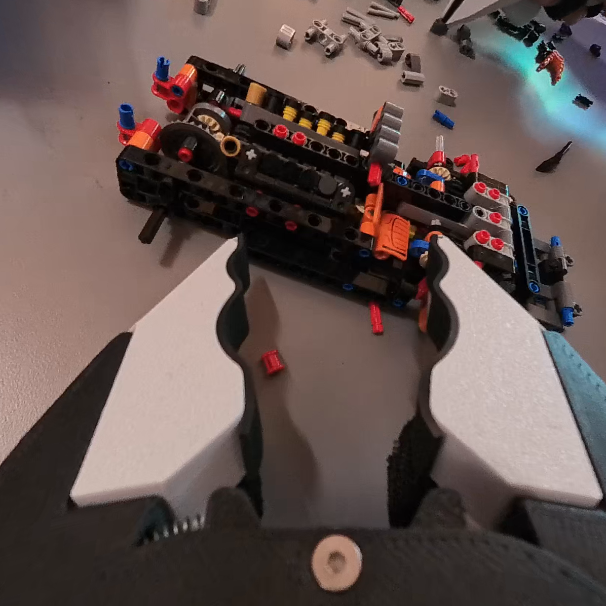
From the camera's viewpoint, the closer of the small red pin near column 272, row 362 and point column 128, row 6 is the small red pin near column 272, row 362.
